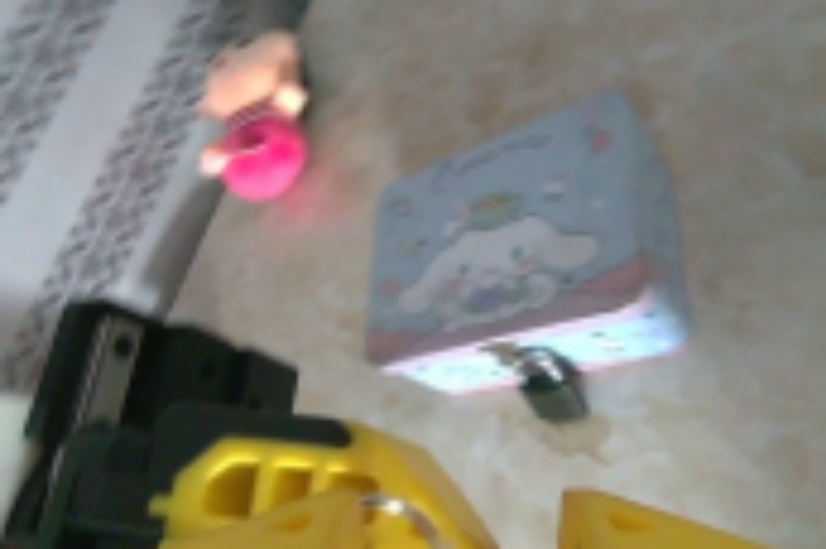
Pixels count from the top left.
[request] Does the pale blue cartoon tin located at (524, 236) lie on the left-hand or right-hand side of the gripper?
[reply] right
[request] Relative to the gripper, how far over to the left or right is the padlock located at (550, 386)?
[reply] 47 mm to the right
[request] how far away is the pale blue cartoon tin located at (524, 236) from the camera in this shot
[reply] approximately 344 mm
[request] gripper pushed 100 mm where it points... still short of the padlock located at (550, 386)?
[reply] yes
